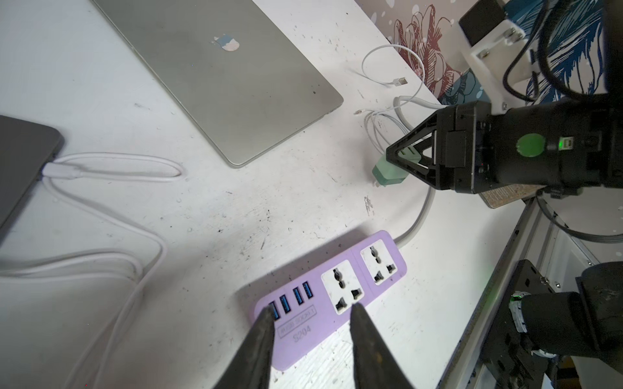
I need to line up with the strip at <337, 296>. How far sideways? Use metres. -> 0.024 metres to the right.
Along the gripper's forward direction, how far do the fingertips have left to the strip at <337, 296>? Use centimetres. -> 6.9 centimetres.
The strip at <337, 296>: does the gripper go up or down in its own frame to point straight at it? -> Down.
